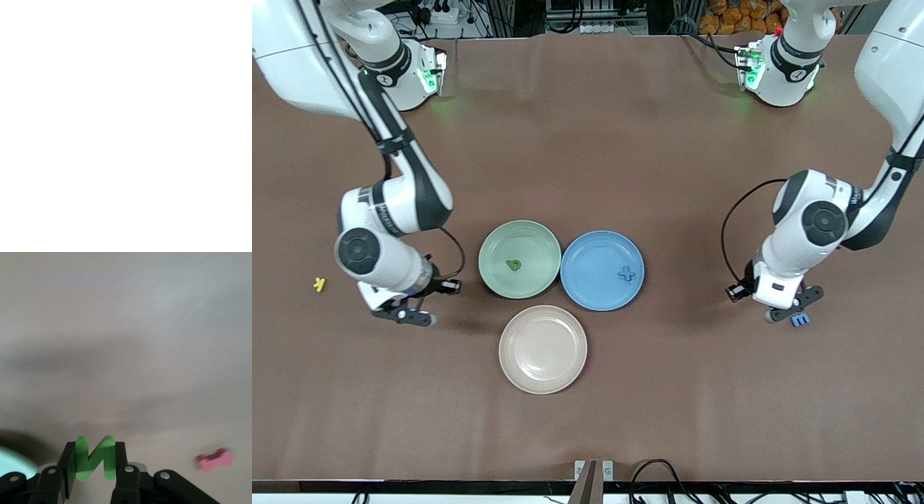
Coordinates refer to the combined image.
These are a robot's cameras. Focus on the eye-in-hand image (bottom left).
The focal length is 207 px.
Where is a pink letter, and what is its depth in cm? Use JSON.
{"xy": [214, 460], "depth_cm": 21.4}
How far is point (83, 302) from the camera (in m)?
0.188
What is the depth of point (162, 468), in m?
0.225
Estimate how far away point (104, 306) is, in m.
0.189
